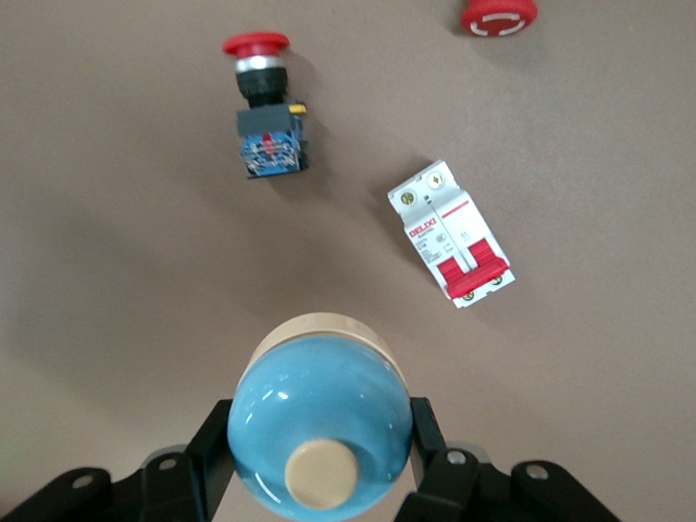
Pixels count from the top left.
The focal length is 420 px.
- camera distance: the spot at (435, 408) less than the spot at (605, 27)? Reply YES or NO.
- NO.
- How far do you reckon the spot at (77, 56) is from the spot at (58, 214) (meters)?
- 0.109 m.
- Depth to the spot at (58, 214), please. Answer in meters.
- 0.300 m.
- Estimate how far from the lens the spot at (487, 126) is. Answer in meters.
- 0.251 m.
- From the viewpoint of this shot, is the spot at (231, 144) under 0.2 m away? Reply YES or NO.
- NO.
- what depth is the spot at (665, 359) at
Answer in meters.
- 0.274 m.
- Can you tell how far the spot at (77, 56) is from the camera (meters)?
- 0.270 m.
